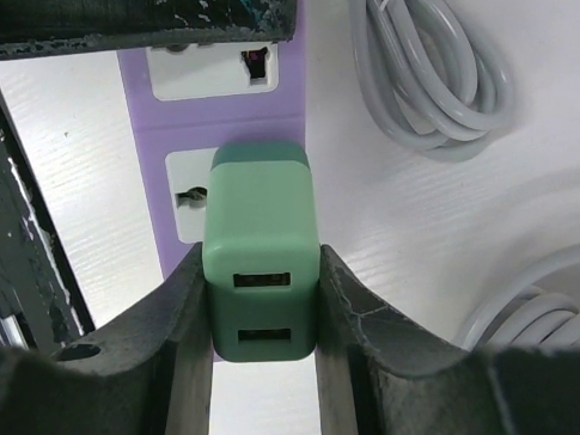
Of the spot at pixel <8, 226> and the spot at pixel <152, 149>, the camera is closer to the spot at pixel <152, 149>.
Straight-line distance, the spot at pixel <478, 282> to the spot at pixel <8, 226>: 27.2 cm.
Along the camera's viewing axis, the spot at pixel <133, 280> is 29.7 cm out.
